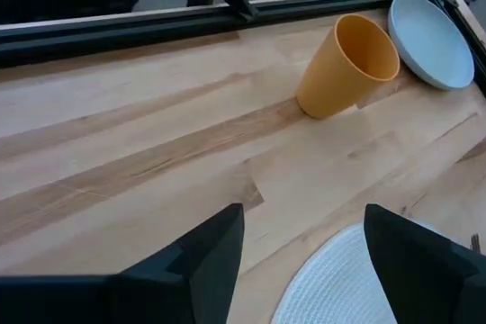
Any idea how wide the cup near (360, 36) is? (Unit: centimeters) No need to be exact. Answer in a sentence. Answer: The physical width of the cup near (360, 36) comes out to 7 cm.
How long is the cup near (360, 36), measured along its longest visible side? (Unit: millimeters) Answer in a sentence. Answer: The maximum extent of the cup near (360, 36) is roughly 113 mm.
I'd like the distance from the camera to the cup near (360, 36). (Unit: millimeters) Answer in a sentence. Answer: The camera sees the cup near (360, 36) at a depth of 309 mm.
